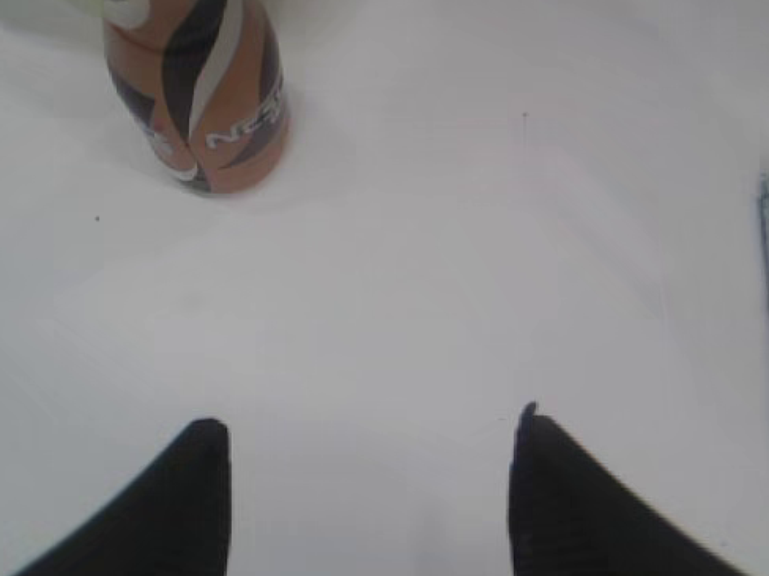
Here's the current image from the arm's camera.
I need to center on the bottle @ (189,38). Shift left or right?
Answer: Left.
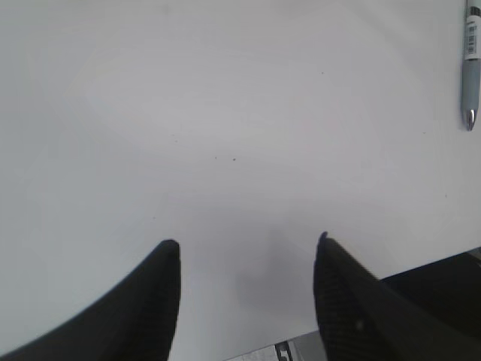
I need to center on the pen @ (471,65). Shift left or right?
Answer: Right.
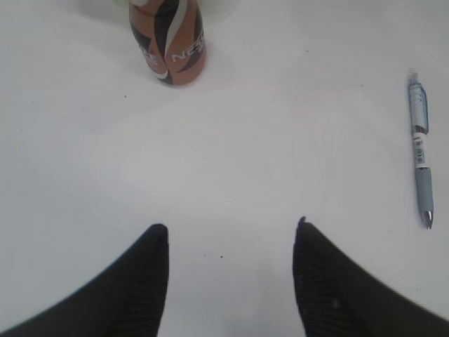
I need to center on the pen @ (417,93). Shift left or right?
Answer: Right.
